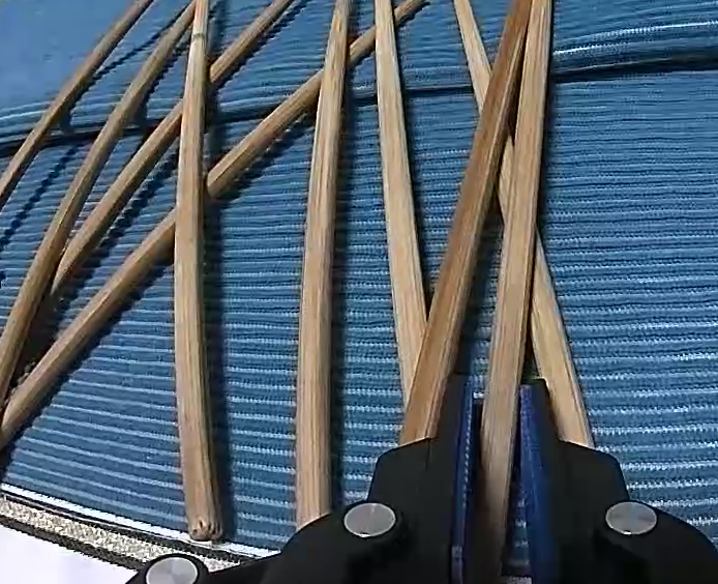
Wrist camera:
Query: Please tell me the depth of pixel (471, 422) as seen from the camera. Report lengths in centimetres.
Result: about 10.7cm
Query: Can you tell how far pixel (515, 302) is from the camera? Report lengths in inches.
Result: about 5.3in
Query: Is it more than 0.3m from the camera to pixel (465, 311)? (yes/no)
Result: no
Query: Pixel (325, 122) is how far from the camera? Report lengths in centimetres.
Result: about 17.4cm
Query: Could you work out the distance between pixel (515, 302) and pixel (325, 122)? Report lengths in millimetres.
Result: about 77mm
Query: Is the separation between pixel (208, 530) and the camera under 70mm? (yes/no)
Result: no
